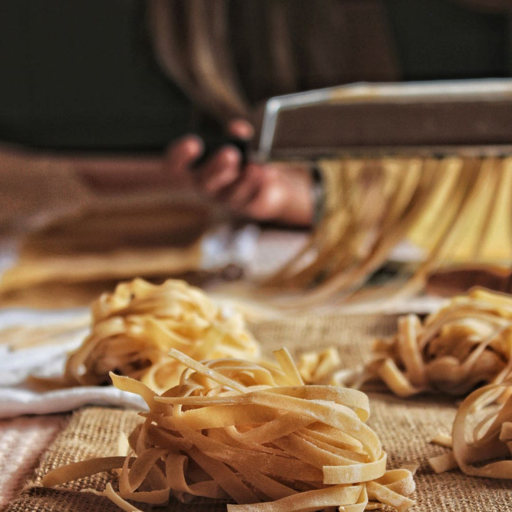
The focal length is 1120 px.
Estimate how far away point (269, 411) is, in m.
0.500
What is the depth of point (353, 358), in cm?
64.7
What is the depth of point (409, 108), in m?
0.747
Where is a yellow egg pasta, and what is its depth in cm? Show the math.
Location: (153, 335)
Endpoints: (68, 358), (241, 319)
Size in the image = sqrt((241 - 68)^2 + (358 - 319)^2) = 177 px
Actual size: about 9.5 cm
Depth = focal length * actual size / size in the image = 1120 * 9.5 / 177 = 60.1 cm
